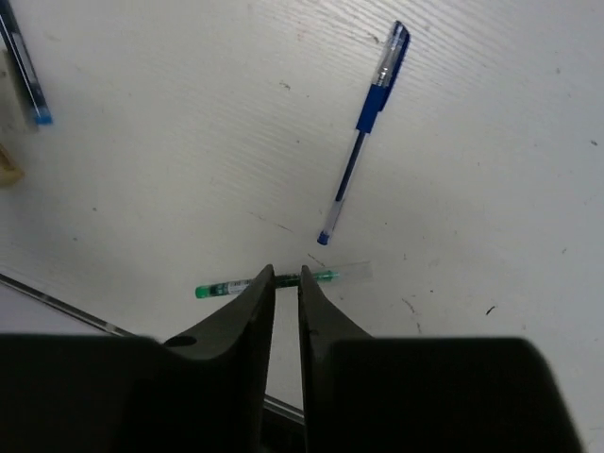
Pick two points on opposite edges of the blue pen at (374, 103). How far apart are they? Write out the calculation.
Real span ~ 14.8 cm
Opposite edges: (324, 245), (403, 26)
Span in pixels = sqrt((403 - 324)**2 + (245 - 26)**2) = 233 px
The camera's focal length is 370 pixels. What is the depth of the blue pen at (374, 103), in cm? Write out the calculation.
Depth = focal length * real span / span in pixels = 370 * 14.8 / 233 = 23.5 cm
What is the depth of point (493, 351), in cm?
3.3
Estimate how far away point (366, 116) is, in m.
0.235
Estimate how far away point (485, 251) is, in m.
0.262
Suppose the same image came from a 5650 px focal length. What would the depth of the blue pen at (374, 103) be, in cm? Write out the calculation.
Depth = focal length * real span / span in pixels = 5650 * 14.8 / 233 = 358.9 cm
